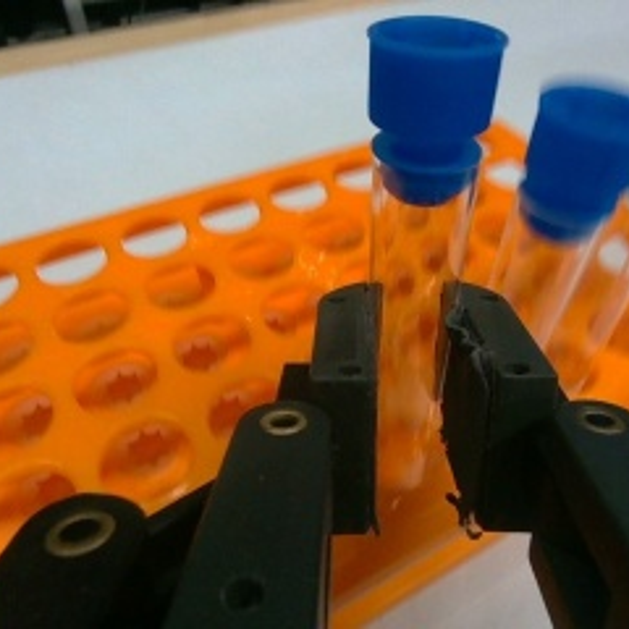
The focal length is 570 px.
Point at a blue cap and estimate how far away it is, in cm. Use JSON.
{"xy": [598, 124], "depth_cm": 7.4}
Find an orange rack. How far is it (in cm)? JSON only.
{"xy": [43, 370], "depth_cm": 12.9}
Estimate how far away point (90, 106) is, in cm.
31.1
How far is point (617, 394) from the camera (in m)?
0.129
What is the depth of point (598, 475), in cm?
6.1
